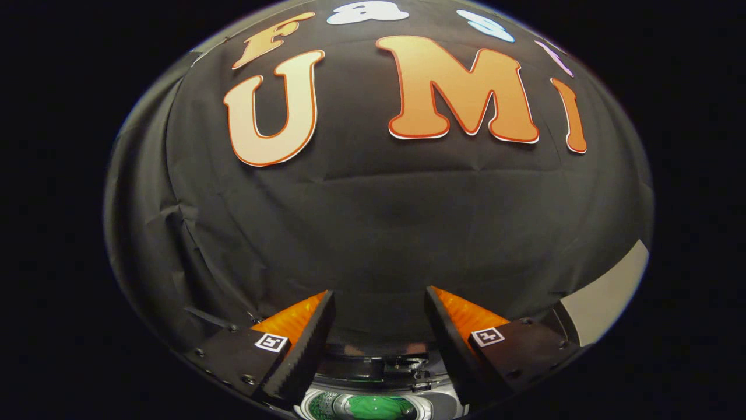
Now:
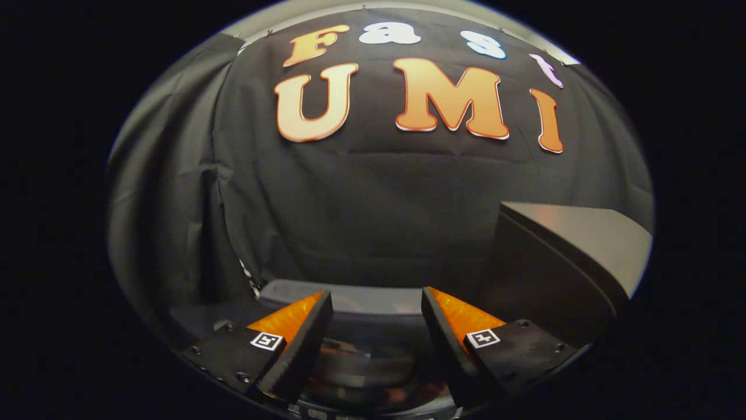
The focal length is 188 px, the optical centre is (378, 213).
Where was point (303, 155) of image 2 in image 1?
[270, 185]
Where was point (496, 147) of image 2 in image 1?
[524, 155]
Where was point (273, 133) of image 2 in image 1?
[231, 157]
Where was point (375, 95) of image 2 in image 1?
[354, 91]
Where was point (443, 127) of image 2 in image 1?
[458, 131]
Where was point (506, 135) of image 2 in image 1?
[536, 138]
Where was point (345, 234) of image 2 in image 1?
[340, 274]
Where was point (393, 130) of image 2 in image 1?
[386, 141]
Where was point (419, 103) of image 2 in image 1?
[422, 97]
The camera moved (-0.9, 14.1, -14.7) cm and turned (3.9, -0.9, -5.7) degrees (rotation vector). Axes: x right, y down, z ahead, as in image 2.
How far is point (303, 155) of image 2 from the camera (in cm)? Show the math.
In image 1: (270, 185)
Lens distortion: too large to triangulate
Estimated depth ~ 57.1 cm
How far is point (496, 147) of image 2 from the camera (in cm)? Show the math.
In image 1: (524, 155)
Lens distortion: too large to triangulate
Estimated depth ~ 47.0 cm
